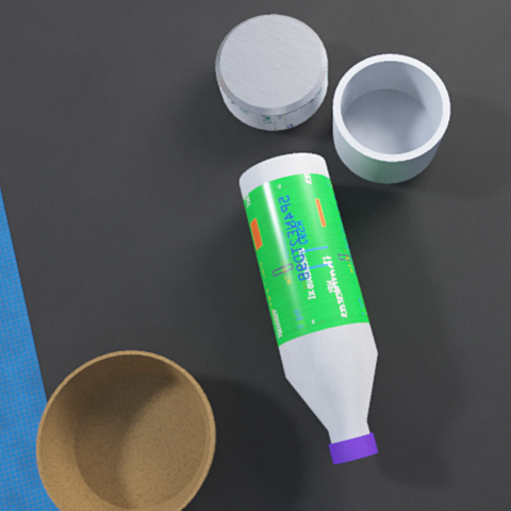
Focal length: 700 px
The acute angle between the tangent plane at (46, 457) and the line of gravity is 6°.
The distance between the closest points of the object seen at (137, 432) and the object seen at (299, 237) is 5.3 cm.
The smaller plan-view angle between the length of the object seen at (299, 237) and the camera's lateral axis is 77°.
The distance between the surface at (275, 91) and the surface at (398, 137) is 10.2 cm.
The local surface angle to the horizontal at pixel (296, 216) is 1°.
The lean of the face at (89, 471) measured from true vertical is 90°.
